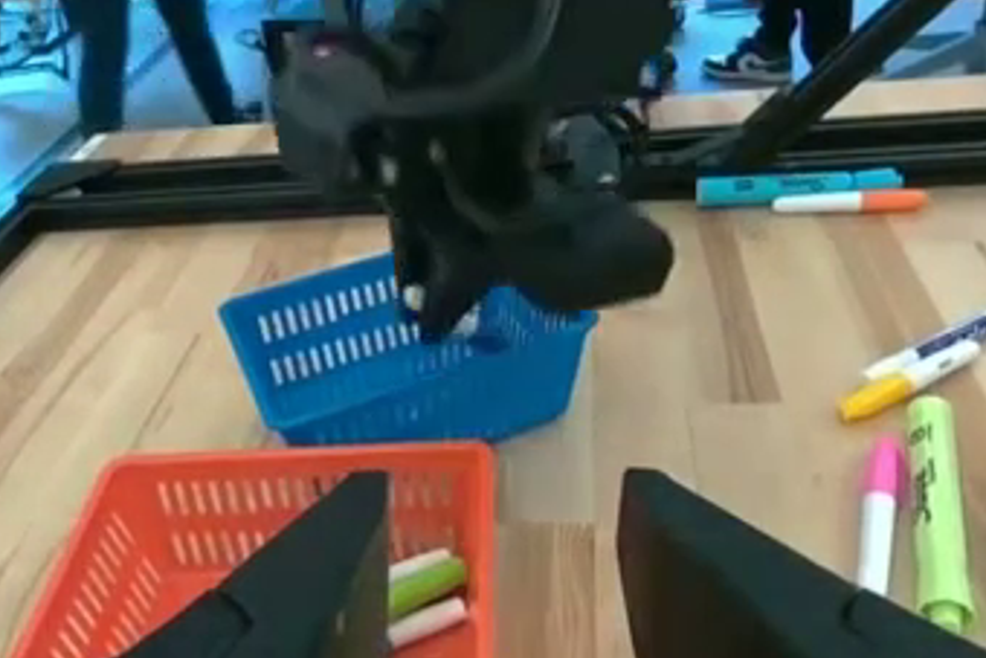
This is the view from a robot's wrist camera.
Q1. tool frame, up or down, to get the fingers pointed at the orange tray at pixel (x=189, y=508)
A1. down

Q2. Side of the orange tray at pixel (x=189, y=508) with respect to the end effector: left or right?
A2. left

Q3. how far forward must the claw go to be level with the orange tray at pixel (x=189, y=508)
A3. 23.7 centimeters

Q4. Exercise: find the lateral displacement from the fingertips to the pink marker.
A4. right by 17.2 centimeters

